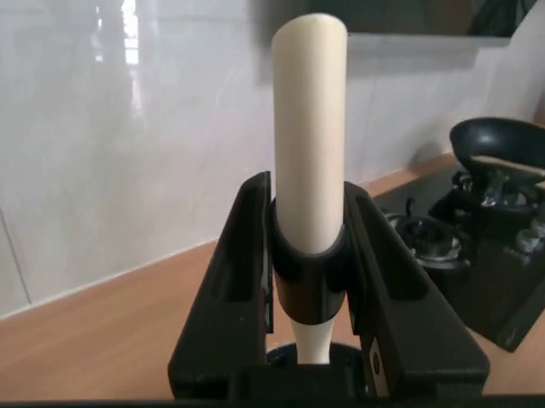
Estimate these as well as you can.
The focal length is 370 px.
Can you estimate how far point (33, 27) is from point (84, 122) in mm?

Approximately 122 millimetres.

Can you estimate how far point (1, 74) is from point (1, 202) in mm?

Approximately 164 millimetres.

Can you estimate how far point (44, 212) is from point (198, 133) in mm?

Approximately 255 millimetres.

